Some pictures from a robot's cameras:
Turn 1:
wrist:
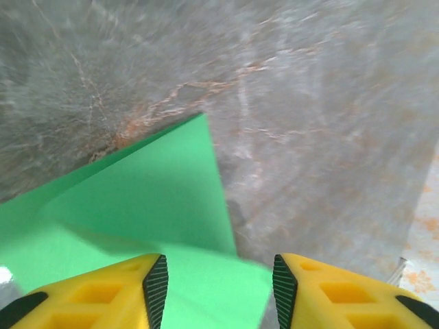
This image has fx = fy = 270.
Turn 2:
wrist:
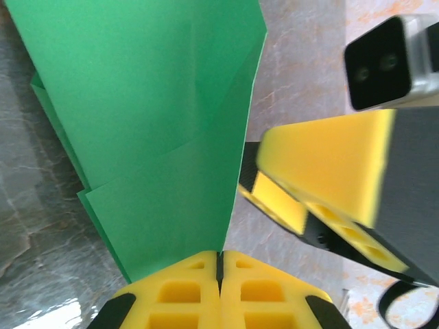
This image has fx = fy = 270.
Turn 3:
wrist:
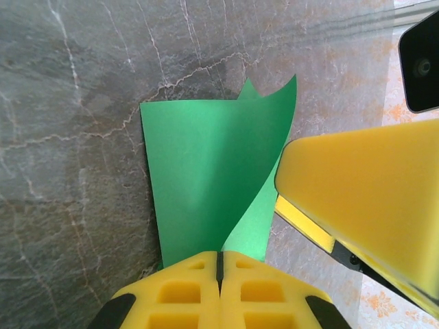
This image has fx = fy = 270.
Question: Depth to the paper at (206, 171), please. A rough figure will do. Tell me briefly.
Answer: 10 cm.

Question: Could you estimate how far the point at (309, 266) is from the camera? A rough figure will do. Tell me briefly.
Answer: 24 cm, roughly.

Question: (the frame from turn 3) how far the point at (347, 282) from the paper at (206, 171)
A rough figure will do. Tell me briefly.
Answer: Roughly 41 cm in a straight line.

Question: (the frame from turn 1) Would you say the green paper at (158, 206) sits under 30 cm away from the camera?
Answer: yep

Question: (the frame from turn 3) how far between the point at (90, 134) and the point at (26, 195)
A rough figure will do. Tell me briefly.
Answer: Somewhere around 2 cm.

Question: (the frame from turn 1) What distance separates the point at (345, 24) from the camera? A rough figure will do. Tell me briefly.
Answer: Close to 18 cm.

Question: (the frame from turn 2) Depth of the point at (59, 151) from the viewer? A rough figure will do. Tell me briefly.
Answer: Around 10 cm.

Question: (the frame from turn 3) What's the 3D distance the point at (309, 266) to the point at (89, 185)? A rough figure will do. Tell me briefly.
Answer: About 23 cm.

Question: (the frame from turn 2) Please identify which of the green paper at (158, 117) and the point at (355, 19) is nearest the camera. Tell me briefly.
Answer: the green paper at (158, 117)

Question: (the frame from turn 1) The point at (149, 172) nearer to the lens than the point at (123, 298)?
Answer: nope

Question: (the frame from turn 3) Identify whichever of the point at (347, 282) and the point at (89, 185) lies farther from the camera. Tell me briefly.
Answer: The point at (347, 282) lies farther out.

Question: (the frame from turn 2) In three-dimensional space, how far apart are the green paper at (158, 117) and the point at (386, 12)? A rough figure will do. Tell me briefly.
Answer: Roughly 64 cm in a straight line.

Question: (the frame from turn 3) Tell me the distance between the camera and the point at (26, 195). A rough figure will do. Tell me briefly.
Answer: The point at (26, 195) sits about 6 cm away.

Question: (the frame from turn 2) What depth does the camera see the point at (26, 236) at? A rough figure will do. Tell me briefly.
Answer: It's roughly 9 cm from the lens.

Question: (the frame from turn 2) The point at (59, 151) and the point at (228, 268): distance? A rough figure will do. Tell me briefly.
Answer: Roughly 7 cm in a straight line.

